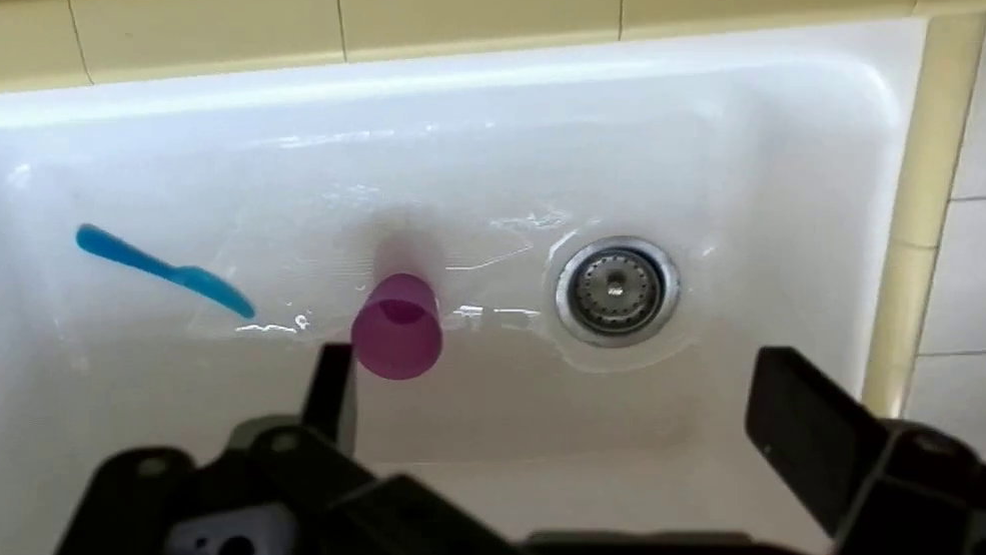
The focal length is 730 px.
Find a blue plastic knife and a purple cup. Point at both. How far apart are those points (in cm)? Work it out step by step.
Blue plastic knife: pixel (164, 268), depth ≈ 68.3 cm
Purple cup: pixel (396, 334), depth ≈ 65.5 cm
Gap in the image plane ≈ 22.4 cm
Depth gap = 68.3 - 65.5 = 2.8 cm
Total distance = √(gap in the image plane² + depth gap²) = √(22.4² + 2.8²) = 22.6 cm
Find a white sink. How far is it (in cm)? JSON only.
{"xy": [525, 431], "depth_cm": 74.2}
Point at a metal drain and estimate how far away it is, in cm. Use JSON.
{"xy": [617, 291], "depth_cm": 68.2}
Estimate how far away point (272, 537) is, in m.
0.12
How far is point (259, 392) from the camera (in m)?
0.73
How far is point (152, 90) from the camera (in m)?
0.47
